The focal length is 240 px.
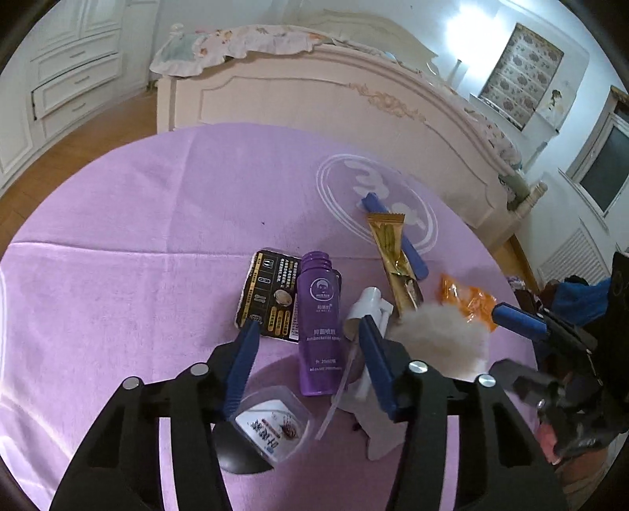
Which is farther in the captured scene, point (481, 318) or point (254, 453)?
point (481, 318)

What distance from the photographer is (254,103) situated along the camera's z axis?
0.825 metres

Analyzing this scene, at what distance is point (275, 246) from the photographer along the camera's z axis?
0.174 meters

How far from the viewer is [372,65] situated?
24.60 inches

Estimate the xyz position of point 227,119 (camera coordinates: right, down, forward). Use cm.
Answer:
(-36.4, -63.7, 89.2)

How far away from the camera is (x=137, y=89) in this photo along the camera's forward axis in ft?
4.585

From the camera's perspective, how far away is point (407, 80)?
639mm

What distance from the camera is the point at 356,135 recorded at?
2.896 feet

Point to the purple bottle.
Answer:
(318, 330)

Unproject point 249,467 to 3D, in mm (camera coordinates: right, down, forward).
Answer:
(-27, 94, 79)

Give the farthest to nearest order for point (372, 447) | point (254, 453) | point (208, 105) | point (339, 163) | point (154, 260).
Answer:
point (208, 105)
point (339, 163)
point (154, 260)
point (372, 447)
point (254, 453)

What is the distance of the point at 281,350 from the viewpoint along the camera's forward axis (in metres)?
0.132

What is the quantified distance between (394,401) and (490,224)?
4.600 ft

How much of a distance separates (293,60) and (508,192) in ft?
3.820

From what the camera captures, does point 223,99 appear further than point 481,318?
Yes

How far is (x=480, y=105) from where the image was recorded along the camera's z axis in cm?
180.2

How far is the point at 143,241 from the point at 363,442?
0.629ft

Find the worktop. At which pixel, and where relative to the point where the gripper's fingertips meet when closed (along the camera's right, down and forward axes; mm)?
[118,283], offset (-120, -22, -13)

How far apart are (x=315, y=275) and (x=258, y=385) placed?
70 millimetres
